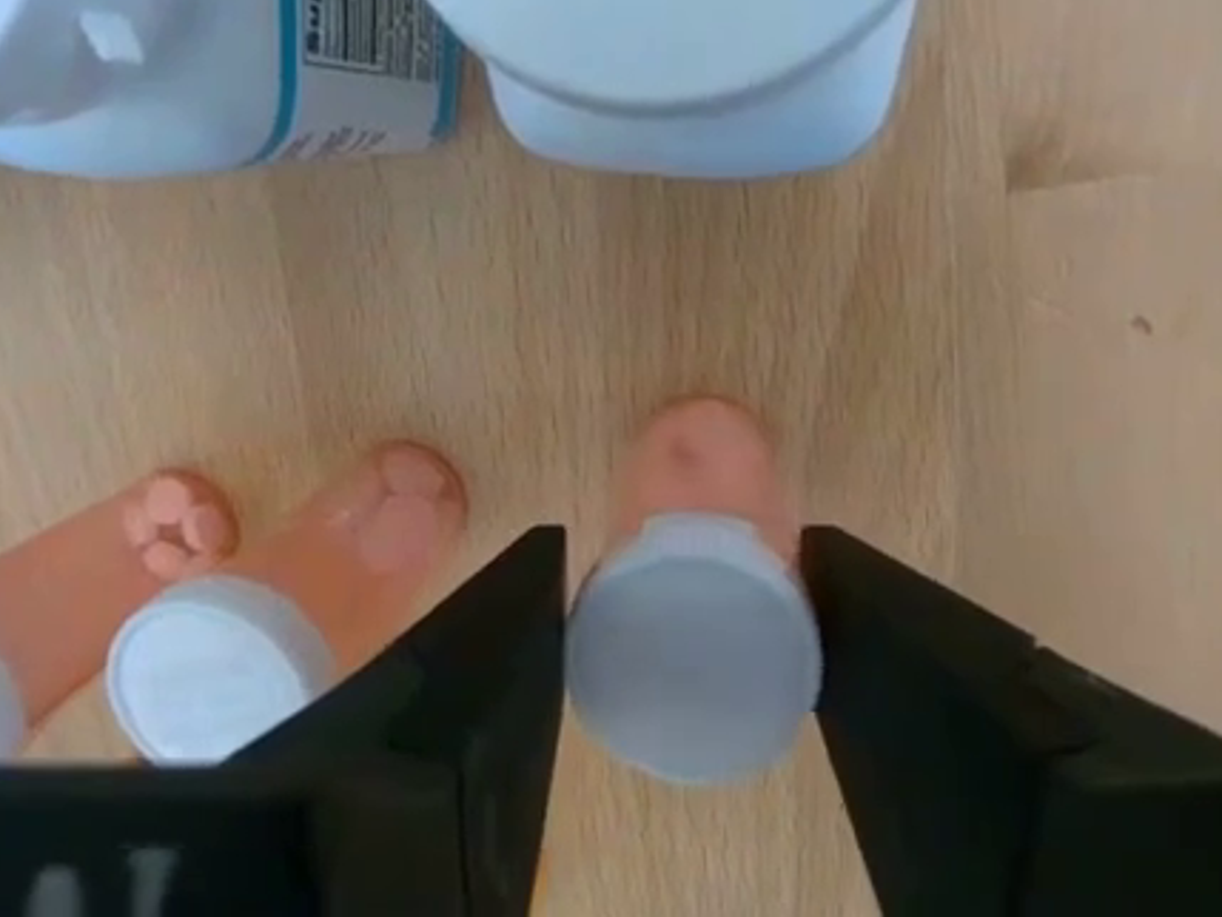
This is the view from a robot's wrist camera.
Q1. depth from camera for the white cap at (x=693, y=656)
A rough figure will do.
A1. 9 centimetres

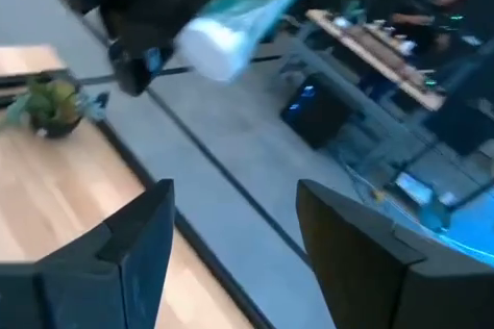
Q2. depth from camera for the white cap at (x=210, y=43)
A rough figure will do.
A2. 13 centimetres

